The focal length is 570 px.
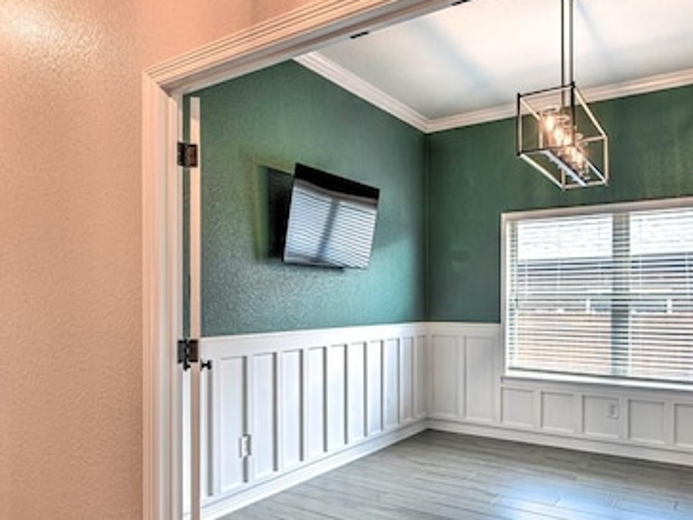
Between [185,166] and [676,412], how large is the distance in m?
4.32

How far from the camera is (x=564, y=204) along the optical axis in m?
5.22

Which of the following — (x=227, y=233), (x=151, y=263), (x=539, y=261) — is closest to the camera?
(x=151, y=263)

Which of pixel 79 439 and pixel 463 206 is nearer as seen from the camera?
pixel 79 439

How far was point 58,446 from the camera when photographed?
2.33 metres

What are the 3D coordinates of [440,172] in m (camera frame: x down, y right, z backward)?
(-0.83, 0.89, -5.83)

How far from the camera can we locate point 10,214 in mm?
2590

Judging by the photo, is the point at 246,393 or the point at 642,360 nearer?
the point at 246,393

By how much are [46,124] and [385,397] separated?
351 centimetres

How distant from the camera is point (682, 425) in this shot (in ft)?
15.3

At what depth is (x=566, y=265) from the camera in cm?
523

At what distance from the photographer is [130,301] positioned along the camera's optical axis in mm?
2115

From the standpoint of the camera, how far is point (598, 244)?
5.12 m

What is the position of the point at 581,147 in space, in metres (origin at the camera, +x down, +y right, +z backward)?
(-0.64, 1.34, -3.57)

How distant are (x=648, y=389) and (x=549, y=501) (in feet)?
5.32

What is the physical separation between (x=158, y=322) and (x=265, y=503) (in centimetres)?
199

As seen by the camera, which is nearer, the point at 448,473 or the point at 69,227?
the point at 69,227

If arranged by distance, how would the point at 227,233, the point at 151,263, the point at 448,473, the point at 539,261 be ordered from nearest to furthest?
the point at 151,263 < the point at 227,233 < the point at 448,473 < the point at 539,261

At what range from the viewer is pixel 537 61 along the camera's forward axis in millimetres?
4505

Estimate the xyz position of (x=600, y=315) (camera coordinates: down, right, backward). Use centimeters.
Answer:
(49, 211, -507)

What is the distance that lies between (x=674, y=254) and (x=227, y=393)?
12.0 ft

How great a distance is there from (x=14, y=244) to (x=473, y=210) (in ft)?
13.6

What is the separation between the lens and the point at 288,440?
12.7 feet
